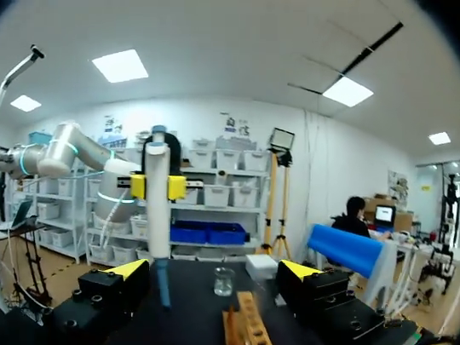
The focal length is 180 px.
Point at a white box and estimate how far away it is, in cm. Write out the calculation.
Position in the image: (215, 193)
Endpoints: (204, 195), (228, 195)
Size in the image = 228 - 204 = 24 px
Actual size ≈ 25.4 cm
Depth = focal length × actual size / size in the image = 180 × 25.4 / 24 = 190.5 cm
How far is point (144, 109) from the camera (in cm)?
247.6
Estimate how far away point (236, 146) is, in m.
2.501
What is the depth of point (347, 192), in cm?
256.6
